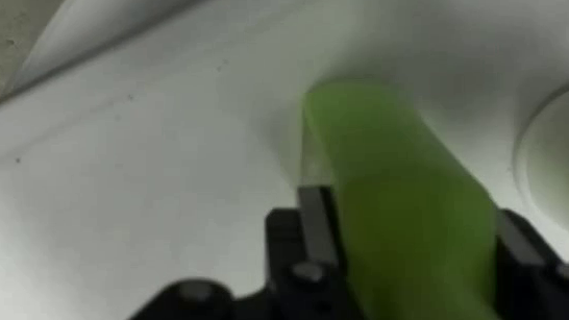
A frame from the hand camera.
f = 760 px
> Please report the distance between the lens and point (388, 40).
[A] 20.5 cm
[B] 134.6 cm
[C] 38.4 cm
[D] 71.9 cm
[A] 20.5 cm
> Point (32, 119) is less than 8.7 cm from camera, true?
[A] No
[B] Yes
[A] No
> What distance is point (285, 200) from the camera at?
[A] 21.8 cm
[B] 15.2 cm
[A] 21.8 cm
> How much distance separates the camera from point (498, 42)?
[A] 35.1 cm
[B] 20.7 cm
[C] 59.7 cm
[B] 20.7 cm
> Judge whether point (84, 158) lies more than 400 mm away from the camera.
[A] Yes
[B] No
[B] No
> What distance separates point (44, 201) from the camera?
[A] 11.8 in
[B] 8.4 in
[B] 8.4 in
